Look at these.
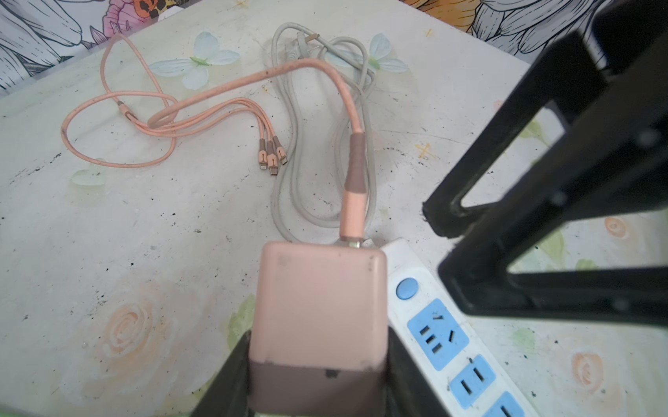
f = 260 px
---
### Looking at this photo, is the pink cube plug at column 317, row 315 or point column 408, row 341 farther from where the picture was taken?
Point column 408, row 341

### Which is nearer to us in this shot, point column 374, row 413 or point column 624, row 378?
Point column 374, row 413

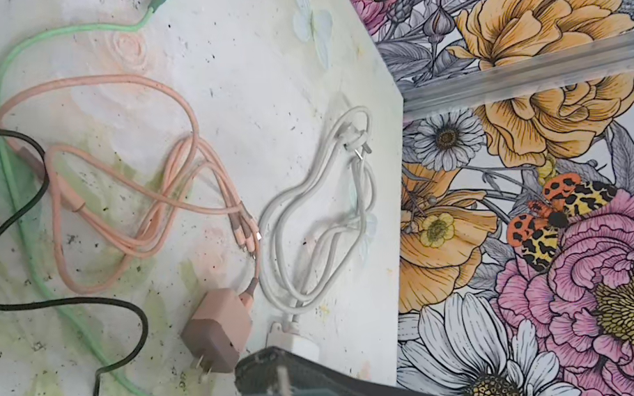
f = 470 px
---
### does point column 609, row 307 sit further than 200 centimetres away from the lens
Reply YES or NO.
NO

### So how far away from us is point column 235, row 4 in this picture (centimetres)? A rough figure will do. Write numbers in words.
Forty-four centimetres

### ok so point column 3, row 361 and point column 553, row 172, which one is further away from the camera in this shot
Point column 553, row 172

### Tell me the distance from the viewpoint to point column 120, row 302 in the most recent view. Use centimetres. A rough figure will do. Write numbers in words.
Twenty-seven centimetres

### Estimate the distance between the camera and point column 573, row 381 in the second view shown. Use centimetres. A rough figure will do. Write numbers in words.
Sixty-nine centimetres

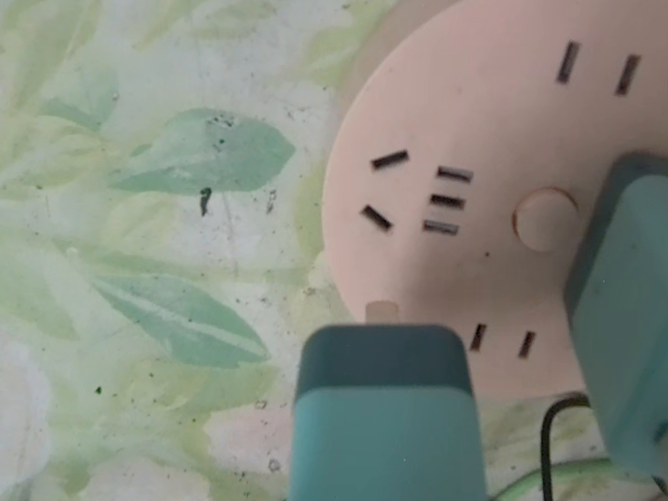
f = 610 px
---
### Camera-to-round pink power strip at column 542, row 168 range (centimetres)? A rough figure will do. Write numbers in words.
Thirteen centimetres

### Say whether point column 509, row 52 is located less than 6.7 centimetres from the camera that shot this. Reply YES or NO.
NO

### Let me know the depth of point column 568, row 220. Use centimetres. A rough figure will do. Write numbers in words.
Thirteen centimetres

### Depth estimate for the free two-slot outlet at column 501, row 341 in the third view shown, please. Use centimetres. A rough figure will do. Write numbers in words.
Fifteen centimetres

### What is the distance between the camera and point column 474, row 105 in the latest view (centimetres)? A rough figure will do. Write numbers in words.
Twelve centimetres

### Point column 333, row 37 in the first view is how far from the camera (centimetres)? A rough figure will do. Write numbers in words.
Thirty-nine centimetres

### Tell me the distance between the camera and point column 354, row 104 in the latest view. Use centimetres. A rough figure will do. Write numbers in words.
Twelve centimetres

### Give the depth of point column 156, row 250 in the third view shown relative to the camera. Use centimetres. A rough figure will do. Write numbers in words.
Eighteen centimetres

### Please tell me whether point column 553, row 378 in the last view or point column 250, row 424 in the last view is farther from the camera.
Point column 250, row 424 in the last view

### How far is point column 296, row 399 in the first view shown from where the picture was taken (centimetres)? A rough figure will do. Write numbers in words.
Eight centimetres

